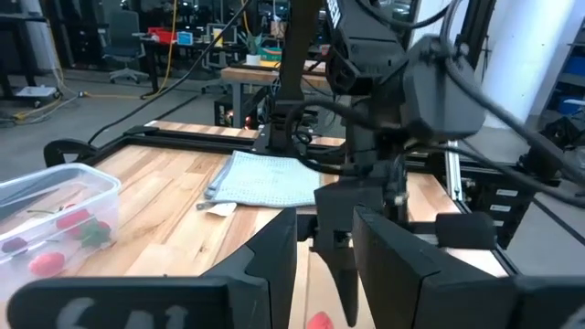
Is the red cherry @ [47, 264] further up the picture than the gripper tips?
no

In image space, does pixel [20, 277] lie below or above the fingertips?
below

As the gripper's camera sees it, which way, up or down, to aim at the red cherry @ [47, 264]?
down

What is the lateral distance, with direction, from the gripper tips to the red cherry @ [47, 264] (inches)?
12 inches to the left

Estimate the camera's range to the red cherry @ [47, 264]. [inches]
13 inches

